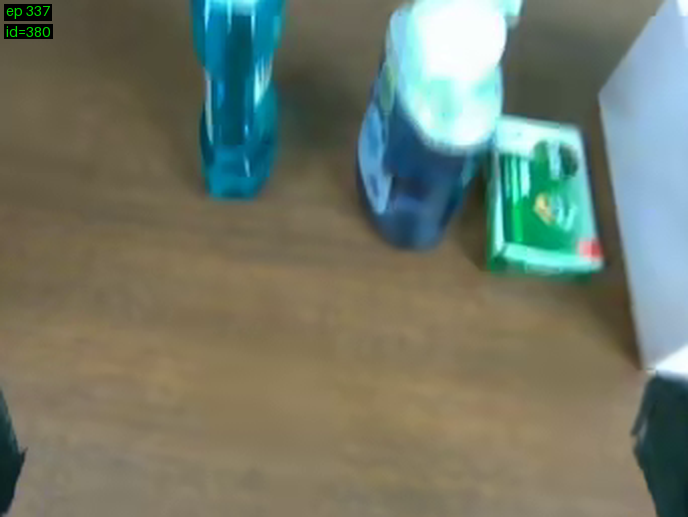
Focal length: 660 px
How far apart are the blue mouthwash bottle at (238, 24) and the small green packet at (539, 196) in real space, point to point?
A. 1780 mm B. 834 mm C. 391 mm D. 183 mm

D. 183 mm

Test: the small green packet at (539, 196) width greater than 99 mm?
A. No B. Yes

A. No

